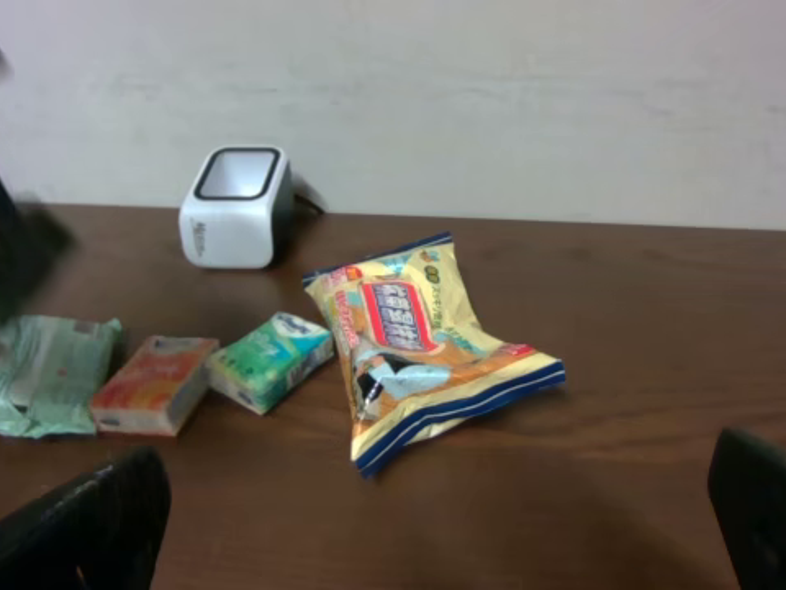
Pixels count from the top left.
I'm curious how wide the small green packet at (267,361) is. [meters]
0.045 m.
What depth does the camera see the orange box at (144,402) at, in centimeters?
31.5 cm.
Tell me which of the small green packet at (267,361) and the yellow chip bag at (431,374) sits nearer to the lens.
The yellow chip bag.
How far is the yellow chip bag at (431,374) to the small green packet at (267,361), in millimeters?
114 mm.
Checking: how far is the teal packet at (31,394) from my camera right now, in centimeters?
31.2 cm.
